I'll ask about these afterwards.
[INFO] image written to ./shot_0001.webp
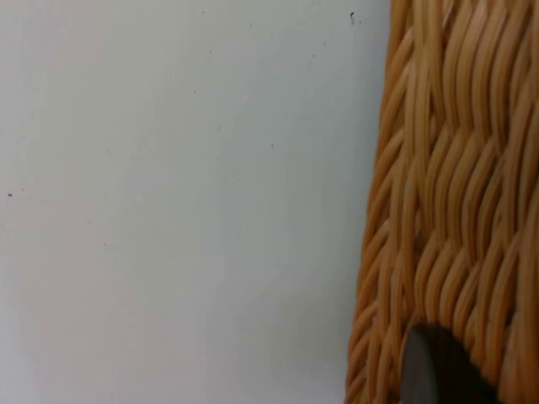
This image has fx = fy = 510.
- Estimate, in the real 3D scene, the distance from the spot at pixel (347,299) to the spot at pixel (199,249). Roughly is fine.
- approx. 98 mm
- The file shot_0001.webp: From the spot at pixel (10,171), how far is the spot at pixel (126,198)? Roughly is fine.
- approx. 43 mm
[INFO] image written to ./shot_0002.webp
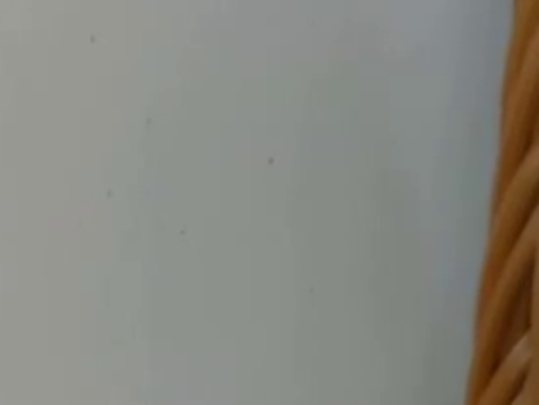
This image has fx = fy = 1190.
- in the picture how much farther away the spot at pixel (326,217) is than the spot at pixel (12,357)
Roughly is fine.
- approx. 36 mm
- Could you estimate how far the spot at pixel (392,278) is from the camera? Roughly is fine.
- approx. 267 mm
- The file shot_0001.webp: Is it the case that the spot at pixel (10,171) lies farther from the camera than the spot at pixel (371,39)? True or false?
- false
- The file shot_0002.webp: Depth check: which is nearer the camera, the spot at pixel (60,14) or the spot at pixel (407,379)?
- the spot at pixel (60,14)
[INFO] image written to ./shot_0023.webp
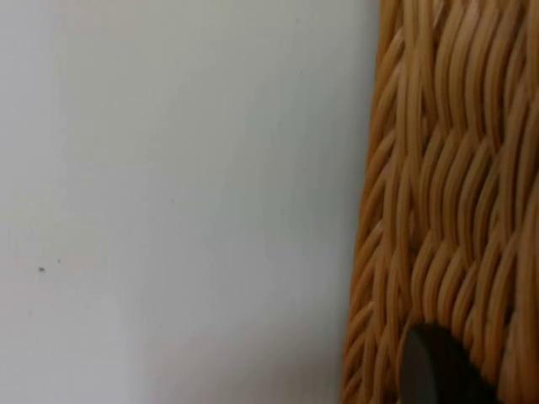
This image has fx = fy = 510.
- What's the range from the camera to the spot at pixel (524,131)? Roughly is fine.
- approx. 95 mm
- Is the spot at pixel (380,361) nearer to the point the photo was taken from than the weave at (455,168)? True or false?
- false
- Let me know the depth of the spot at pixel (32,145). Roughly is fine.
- approx. 128 mm
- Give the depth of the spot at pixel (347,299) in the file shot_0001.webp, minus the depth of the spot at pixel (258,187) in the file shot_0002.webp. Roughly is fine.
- 42 mm
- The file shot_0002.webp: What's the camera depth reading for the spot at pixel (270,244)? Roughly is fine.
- approx. 248 mm
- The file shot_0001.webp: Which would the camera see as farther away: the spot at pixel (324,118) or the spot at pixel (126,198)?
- the spot at pixel (324,118)
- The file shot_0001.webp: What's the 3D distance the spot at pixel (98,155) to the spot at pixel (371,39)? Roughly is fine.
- approx. 150 mm
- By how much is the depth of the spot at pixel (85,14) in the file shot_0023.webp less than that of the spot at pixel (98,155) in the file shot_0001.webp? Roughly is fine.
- 73 mm
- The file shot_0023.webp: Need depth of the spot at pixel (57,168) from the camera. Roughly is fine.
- approx. 132 mm
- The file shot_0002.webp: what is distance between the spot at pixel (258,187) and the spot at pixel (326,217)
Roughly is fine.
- approx. 19 mm
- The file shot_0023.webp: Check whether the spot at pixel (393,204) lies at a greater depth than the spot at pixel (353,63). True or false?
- false
